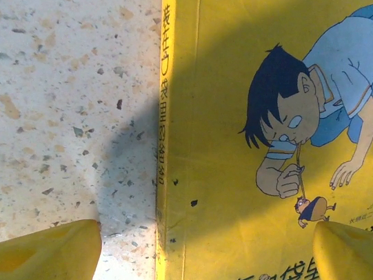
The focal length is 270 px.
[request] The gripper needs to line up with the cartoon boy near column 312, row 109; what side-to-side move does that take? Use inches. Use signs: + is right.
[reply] 1.7
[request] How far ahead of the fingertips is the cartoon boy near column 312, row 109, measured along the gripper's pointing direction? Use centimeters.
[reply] 3.3
